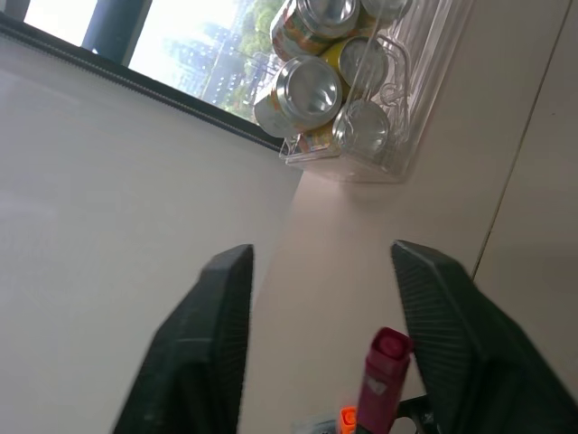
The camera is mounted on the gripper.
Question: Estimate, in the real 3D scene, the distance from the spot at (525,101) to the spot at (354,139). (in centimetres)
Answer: 11.9 cm

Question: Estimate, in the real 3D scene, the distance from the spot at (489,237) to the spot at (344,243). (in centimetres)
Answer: 16.3 cm

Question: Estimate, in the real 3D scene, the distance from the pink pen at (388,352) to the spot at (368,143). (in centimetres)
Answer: 23.6 cm

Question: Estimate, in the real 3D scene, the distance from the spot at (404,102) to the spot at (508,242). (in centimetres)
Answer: 15.3 cm

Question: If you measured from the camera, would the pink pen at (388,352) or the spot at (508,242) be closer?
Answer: The pink pen at (388,352)

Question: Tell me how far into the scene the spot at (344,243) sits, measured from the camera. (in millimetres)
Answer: 359 mm

